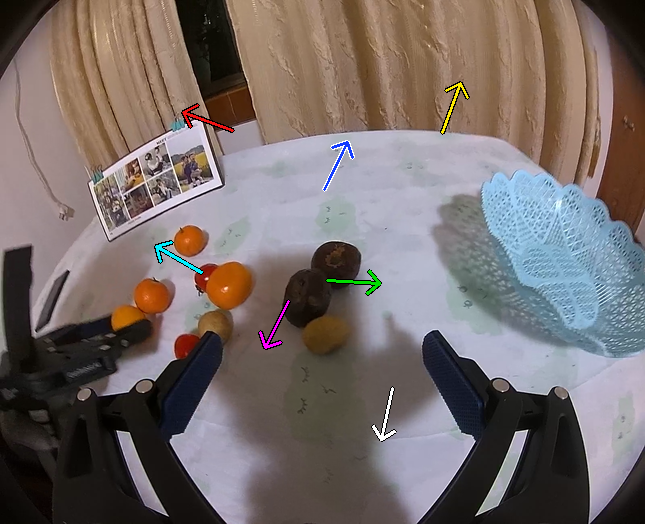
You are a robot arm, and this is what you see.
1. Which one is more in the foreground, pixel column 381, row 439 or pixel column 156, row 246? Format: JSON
{"result": "pixel column 381, row 439"}
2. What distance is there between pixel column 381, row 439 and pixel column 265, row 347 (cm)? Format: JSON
{"result_cm": 10.3}
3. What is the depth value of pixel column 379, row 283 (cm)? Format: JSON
{"result_cm": 19.4}
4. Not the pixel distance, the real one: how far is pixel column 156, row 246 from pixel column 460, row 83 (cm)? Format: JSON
{"result_cm": 86.0}
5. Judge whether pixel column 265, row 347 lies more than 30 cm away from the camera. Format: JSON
{"result": false}
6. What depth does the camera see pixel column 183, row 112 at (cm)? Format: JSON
{"result_cm": 53.7}
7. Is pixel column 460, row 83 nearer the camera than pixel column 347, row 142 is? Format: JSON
{"result": false}
